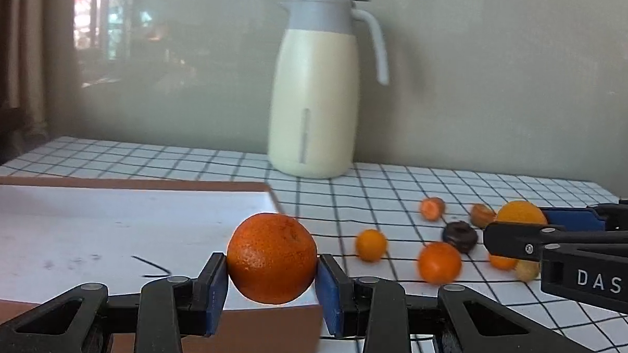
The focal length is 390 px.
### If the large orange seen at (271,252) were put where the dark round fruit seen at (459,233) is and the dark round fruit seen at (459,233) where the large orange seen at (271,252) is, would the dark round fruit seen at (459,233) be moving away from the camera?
No.

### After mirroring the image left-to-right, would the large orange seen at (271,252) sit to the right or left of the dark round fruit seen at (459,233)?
Right.

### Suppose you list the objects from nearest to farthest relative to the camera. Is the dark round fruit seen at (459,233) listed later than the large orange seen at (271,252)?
Yes.

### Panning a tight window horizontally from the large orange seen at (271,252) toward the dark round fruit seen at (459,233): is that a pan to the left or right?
Right.

